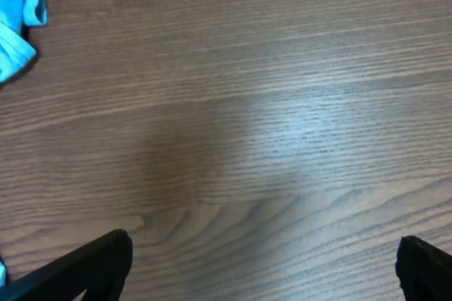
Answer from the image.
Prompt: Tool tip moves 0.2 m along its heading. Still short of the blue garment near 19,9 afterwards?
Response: No

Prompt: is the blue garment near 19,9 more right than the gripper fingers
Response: No

